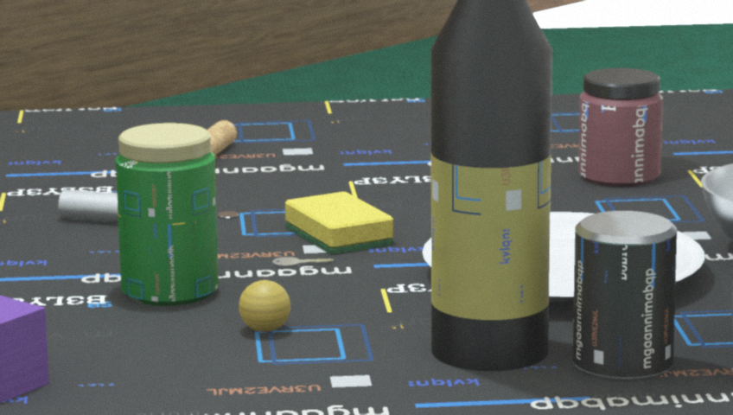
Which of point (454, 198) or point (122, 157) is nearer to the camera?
point (454, 198)

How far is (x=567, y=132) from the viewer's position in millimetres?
2405

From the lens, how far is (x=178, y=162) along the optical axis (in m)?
1.856

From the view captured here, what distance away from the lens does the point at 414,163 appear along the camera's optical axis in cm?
229.5

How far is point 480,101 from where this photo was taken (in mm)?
1682

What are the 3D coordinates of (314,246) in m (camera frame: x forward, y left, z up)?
(2.038, 0.045, -0.034)

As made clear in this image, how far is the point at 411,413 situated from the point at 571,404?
0.115 meters

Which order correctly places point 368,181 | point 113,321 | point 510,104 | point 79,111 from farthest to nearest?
1. point 79,111
2. point 368,181
3. point 113,321
4. point 510,104

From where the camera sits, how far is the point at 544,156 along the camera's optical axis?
1.713 m

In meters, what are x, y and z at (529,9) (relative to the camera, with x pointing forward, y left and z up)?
(1.699, -0.117, 0.142)

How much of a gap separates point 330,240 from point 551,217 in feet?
0.648

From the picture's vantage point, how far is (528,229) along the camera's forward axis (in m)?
1.716

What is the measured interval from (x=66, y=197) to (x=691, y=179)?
588 millimetres

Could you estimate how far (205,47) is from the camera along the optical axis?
5828 mm

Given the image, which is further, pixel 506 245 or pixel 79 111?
pixel 79 111

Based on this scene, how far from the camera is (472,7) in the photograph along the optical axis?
168.5 centimetres

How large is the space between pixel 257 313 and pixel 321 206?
276 millimetres
